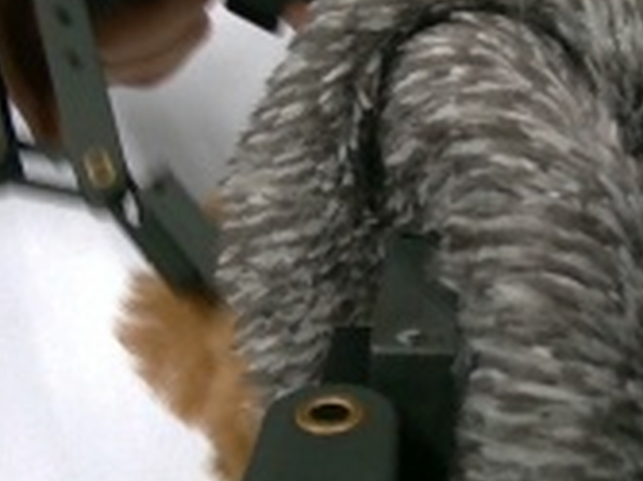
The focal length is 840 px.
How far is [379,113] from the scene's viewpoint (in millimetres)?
94

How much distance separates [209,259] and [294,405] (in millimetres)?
105

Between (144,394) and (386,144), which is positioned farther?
(144,394)

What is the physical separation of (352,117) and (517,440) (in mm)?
41

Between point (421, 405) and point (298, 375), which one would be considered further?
point (298, 375)

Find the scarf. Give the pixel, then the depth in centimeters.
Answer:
(544, 121), 8.5 centimeters

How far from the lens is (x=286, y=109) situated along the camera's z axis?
0.314 ft

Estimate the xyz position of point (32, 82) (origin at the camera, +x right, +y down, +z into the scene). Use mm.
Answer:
(-61, -34, 187)

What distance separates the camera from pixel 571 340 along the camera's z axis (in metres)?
0.073

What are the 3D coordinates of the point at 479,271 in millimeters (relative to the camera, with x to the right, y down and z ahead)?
(16, 3, 81)

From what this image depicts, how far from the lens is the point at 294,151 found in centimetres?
9.6

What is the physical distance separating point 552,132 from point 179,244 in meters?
0.106

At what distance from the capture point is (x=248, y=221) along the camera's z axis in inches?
3.88

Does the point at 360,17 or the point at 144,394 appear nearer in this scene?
the point at 360,17

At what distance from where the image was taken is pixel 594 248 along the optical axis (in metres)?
0.078

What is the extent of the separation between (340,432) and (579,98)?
45 millimetres

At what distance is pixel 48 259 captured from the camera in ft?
0.958

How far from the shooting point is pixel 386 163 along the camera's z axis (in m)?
0.093
